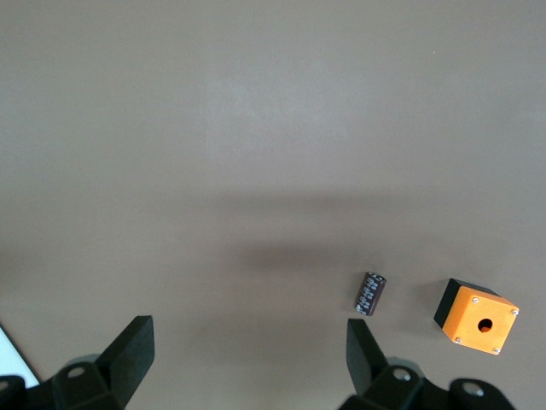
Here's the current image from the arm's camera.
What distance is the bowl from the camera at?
There isn't a bowl in this view.
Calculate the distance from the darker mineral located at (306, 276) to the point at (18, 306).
I can't tell, because I don't see any darker mineral.
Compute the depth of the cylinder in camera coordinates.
0.504 m
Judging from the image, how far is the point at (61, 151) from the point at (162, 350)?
0.363 m
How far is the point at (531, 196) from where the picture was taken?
0.495 m
